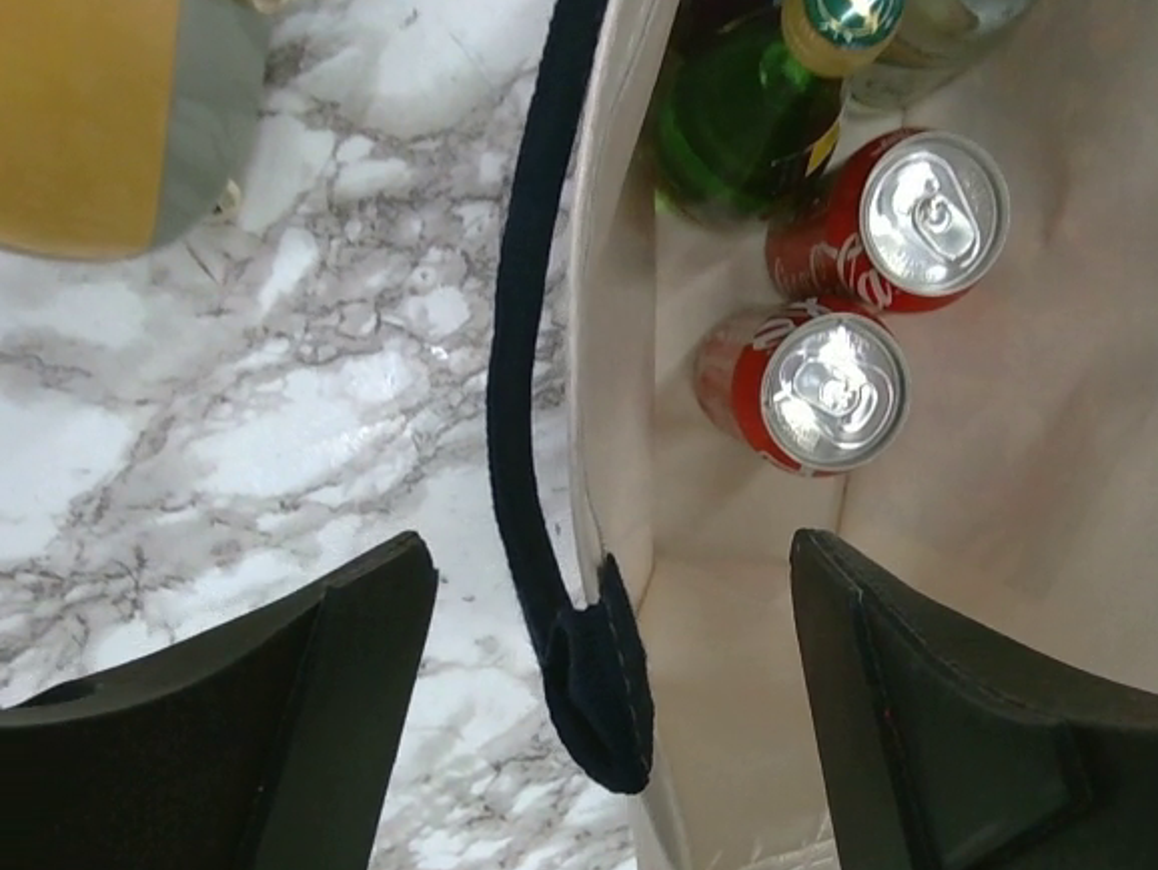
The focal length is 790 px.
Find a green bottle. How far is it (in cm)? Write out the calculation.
Location: (750, 109)
Opposite edges: (734, 26), (830, 149)
Apparent size = √((830 - 734)² + (149 - 26)²) = 156 px
Physical size ≈ 4.9 cm
Distance = focal length × physical size / apparent size = 790 × 4.9 / 156 = 24.8 cm
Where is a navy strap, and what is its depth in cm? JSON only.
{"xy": [590, 650], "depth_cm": 13.8}
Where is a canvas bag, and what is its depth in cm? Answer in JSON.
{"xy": [1078, 484], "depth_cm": 27.8}
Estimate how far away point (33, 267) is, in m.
0.346
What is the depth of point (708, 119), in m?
0.265
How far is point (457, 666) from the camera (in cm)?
39.1
